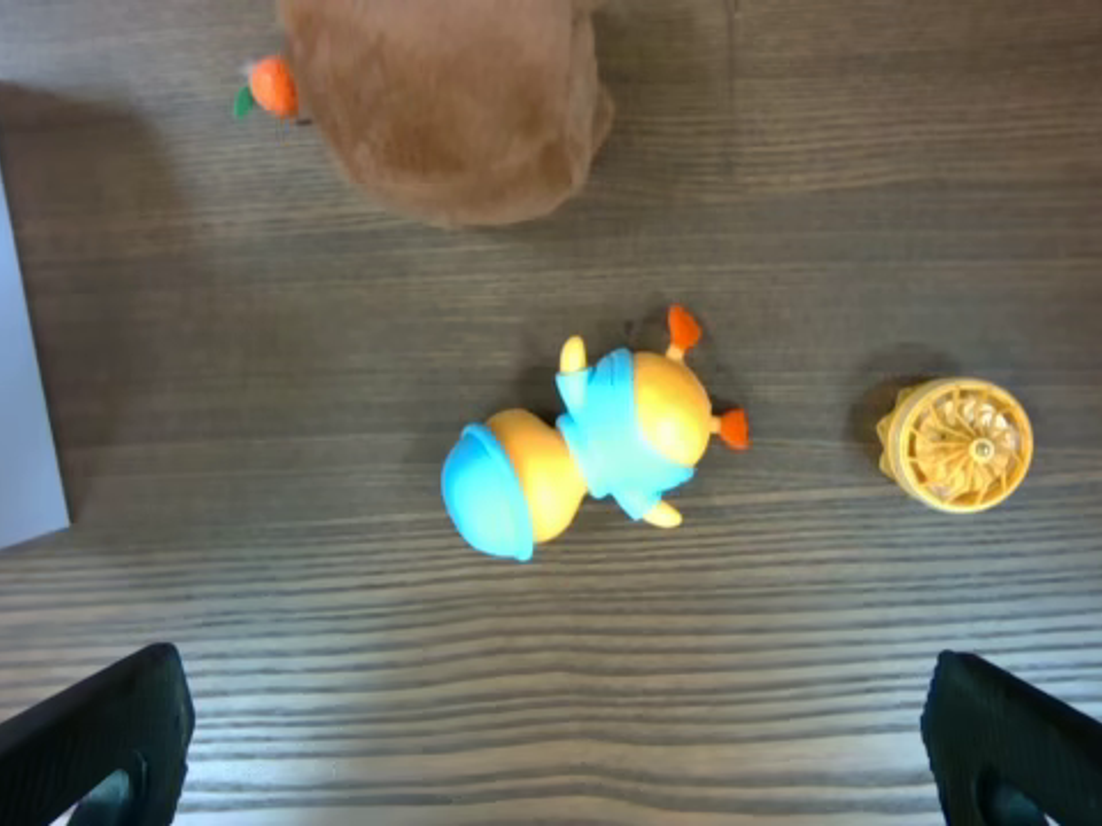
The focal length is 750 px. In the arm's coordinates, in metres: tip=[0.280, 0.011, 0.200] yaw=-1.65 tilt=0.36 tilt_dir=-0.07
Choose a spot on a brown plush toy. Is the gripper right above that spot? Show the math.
Brown plush toy: pixel (455, 99)
Where the gripper would land: (566, 476)
Gap right in the image ~ -0.031 m
Gap up in the image ~ 0.116 m
Image right, in the arm's axes = (cos(yaw), sin(yaw)) = (cos(-1.65), sin(-1.65)) = (-0.079, -0.997)
Image up, in the arm's axes = (-sin(yaw), cos(yaw)) = (0.997, -0.079)
Move = gap right * image right + gap up * image up = -0.031 * (-0.079, -0.997) + 0.116 * (0.997, -0.079) = (0.118, 0.022) m
New position = tip + move = (0.280, 0.011) + (0.118, 0.022) = (0.398, 0.033) m
Distance to move = sqrt(0.118**2 + 0.022**2) = 0.120 m
Lined up (within 0.02 m)? 0.120 >= 0.02, so no
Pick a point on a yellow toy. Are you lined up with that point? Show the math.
Yellow toy: pixel (953, 432)
Where the gripper would land: (566, 476)
Gap right in the image ~ 0.143 m
Gap up in the image ~ 0.015 m
Image right, in the arm's axes = (cos(yaw), sin(yaw)) = (cos(-1.65), sin(-1.65)) = (-0.079, -0.997)
Image up, in the arm's axes = (-sin(yaw), cos(yaw)) = (0.997, -0.079)
Move = gap right * image right + gap up * image up = 0.143 * (-0.079, -0.997) + 0.015 * (0.997, -0.079) = (0.004, -0.144) m
New position = tip + move = (0.280, 0.011) + (0.004, -0.144) = (0.284, -0.133) m
Distance to move = sqrt(0.004**2 + (-0.144)**2) = 0.144 m
Lined up (within 0.02 m)? 0.144 >= 0.02, so no
